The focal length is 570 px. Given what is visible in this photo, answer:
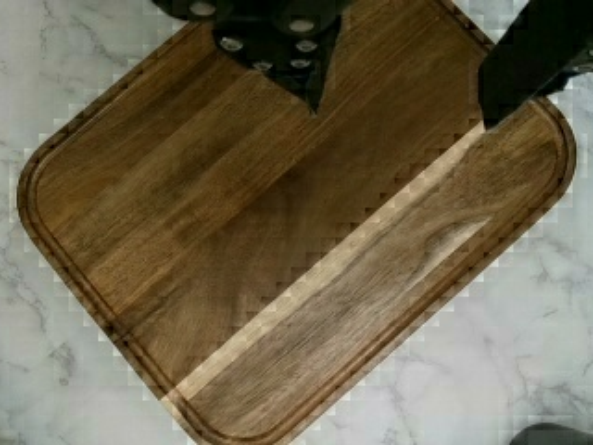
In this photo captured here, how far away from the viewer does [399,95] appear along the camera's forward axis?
47.3cm

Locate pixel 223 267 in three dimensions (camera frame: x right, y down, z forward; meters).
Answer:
(-0.058, 0.036, 0.455)

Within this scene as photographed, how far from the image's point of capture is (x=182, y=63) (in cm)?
48.4

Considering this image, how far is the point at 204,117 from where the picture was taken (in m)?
0.475

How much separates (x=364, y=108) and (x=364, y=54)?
0.047m

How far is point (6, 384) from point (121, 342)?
10.3 centimetres

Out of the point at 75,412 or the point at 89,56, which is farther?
the point at 89,56

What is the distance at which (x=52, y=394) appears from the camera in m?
0.460

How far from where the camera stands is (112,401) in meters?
0.457

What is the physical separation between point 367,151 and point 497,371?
20.3 centimetres

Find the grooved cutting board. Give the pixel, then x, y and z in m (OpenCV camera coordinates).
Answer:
[290, 230], at (-0.005, 0.007, 0.457)

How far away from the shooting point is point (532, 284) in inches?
18.34

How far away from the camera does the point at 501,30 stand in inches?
19.07

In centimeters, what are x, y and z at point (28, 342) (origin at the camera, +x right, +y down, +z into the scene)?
(-21.7, 9.7, 46.5)

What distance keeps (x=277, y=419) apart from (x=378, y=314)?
11.3 cm

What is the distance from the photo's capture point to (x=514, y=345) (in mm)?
460
